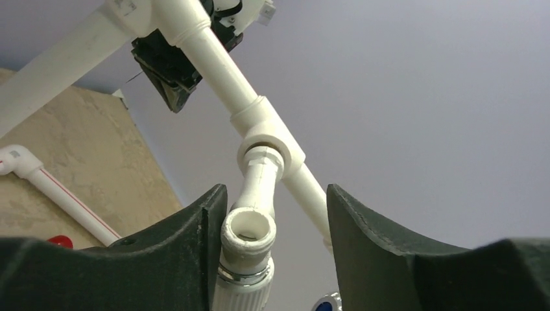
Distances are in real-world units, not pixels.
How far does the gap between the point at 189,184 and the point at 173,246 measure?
2.425ft

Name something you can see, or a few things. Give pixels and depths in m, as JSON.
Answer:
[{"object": "tee", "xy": [269, 138], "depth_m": 0.201}, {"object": "faucet", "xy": [250, 241], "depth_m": 0.113}]

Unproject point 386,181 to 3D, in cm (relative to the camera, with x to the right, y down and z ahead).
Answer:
(24.8, 4.8, 65.6)

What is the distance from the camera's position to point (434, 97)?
0.620 meters

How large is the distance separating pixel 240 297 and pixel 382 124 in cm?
60.2

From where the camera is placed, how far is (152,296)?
0.063 m

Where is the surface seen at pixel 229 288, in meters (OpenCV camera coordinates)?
(-0.022, 0.055, 0.121)

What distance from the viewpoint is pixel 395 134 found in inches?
25.36

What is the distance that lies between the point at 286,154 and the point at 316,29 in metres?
0.563

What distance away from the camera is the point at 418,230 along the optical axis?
64.7 centimetres

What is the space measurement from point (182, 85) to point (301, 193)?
0.159m

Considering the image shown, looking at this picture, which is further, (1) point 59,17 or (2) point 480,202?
(2) point 480,202

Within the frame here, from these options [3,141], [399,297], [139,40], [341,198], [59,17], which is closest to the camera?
[399,297]

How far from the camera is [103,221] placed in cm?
48.6

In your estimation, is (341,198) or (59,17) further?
(59,17)

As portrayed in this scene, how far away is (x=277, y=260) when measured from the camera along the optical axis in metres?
0.740

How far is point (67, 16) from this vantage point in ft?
1.722

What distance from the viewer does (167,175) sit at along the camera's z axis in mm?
777
